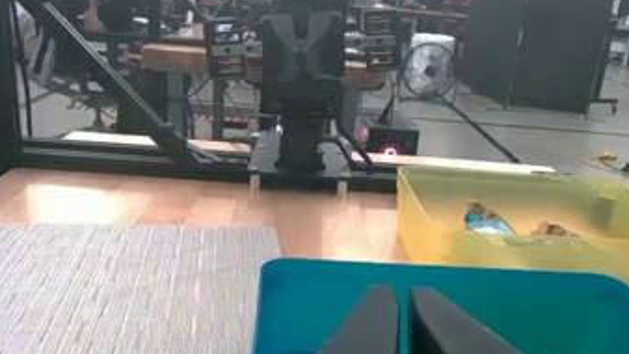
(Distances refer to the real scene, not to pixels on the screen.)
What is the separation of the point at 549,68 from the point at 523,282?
178.94 inches

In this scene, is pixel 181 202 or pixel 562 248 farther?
pixel 181 202

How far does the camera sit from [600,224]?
2.147 ft

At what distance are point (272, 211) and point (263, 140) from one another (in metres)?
0.176

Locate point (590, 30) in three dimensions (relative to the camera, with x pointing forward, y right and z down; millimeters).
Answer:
(4429, 2054, -1079)

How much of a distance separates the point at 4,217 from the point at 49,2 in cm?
25.5

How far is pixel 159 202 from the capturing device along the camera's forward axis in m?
0.673

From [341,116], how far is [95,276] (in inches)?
14.06

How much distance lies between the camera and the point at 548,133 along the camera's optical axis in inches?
162.51

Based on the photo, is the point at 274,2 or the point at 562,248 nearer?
the point at 562,248

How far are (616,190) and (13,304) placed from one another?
1.945 ft

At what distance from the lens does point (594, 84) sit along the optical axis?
452.2 cm

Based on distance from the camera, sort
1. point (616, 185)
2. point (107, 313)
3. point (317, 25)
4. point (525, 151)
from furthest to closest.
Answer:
1. point (525, 151)
2. point (616, 185)
3. point (317, 25)
4. point (107, 313)

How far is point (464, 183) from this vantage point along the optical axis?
2.171 feet

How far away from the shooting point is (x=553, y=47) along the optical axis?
4.500 m

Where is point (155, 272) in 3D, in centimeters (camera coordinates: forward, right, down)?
(51.0, -13.3, 8.1)

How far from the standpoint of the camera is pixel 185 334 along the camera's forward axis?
0.425m

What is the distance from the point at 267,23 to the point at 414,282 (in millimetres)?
305

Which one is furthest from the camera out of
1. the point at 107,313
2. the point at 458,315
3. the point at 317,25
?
the point at 317,25

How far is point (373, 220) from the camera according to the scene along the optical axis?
0.667 meters

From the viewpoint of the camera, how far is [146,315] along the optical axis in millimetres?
444

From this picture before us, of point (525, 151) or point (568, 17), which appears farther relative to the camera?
point (568, 17)

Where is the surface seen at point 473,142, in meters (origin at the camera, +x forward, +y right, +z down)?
(3.774, 1.008, -0.213)
